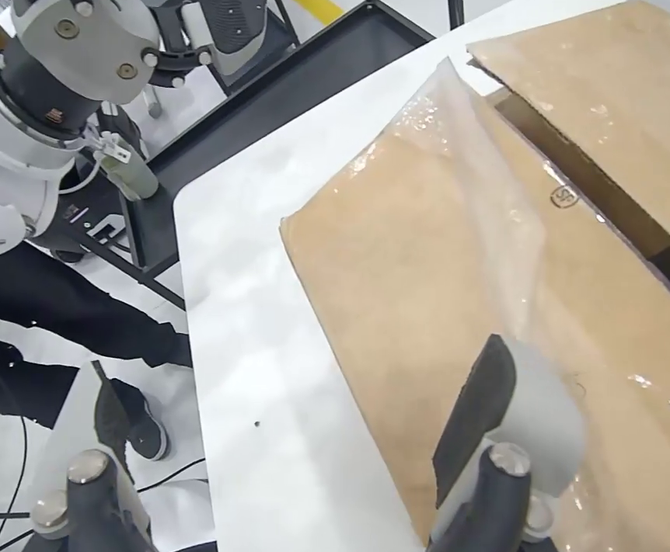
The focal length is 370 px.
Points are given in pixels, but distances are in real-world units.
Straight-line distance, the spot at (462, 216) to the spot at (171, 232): 29 inches.
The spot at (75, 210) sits 47 inches from the camera.
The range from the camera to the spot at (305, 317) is 15 inches.
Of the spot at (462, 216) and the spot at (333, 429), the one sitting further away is the spot at (333, 429).
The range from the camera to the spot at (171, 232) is 31 inches.
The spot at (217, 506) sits 12 inches from the camera.
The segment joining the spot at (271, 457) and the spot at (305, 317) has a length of 5 inches.
